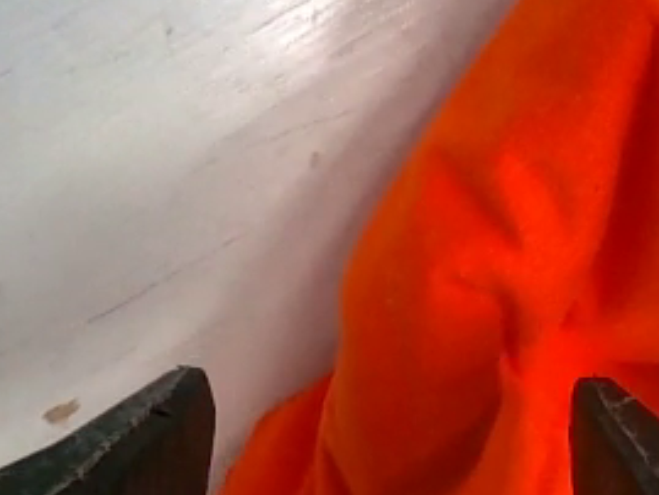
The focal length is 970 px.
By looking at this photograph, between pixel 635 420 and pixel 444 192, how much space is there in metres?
0.05

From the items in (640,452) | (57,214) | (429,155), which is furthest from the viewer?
(57,214)

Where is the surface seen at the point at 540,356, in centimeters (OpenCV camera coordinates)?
(3.6, 1.8, 15.9)

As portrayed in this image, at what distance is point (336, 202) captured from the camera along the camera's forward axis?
19.4 cm

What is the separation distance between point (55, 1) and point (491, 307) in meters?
0.09

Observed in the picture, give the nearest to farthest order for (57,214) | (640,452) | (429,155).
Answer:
1. (640,452)
2. (429,155)
3. (57,214)

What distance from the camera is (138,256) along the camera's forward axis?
187 mm

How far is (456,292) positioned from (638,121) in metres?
0.04

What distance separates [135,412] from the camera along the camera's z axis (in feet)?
0.42

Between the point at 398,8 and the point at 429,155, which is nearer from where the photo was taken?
the point at 429,155

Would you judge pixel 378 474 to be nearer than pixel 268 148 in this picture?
Yes

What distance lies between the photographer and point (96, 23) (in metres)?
0.17

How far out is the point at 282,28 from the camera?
17.7cm

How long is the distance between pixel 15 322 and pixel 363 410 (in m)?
0.07

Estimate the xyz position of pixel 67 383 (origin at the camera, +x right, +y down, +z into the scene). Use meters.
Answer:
(-0.051, 0.027, 0.194)

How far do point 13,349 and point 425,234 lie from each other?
0.282ft

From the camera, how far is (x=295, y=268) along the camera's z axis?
0.648ft

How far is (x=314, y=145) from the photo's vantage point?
0.19m

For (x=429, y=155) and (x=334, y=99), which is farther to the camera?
(x=334, y=99)

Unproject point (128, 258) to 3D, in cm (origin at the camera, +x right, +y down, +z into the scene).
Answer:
(-3.8, 0.2, 18.7)

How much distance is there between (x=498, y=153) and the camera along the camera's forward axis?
146mm

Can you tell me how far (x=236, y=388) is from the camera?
8.06 inches

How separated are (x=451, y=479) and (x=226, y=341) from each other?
0.06 m
